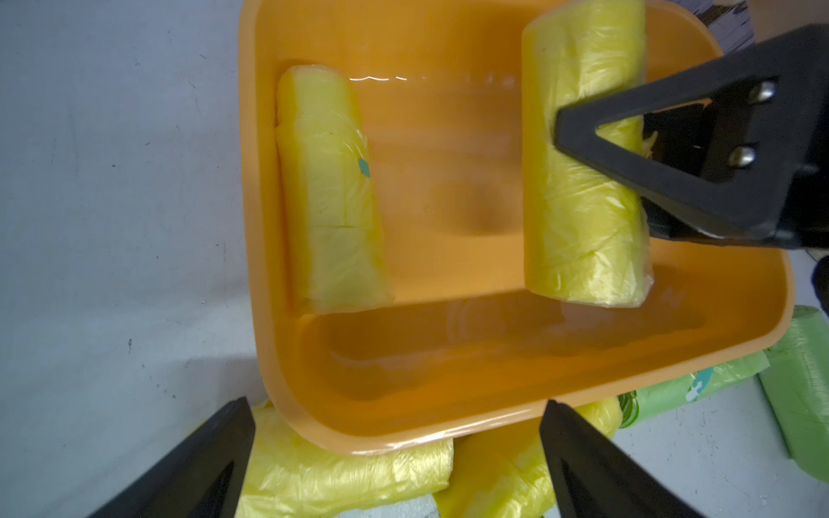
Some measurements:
Query: After rotating the image a quarter turn to the left, would the yellow roll at x=332, y=218 sit below or above the green roll at x=649, y=402?
Result: below
Query: If the green roll at x=649, y=402 were shoved sideways into the yellow roll at x=332, y=218, which side of the green roll at x=649, y=402 would take the hit, right or left, as the camera sees it?
Result: left
